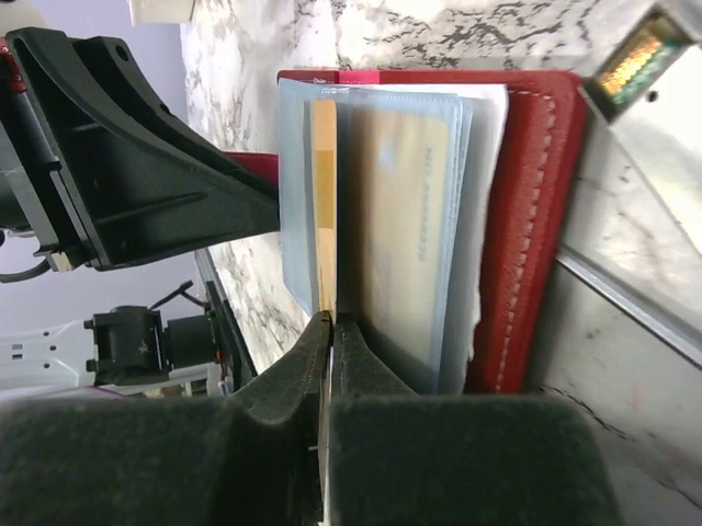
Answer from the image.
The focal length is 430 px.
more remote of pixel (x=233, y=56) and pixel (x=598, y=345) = pixel (x=233, y=56)
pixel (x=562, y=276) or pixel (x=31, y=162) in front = pixel (x=562, y=276)
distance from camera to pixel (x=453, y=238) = 8.7 centimetres
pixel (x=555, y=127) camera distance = 6.8 centimetres
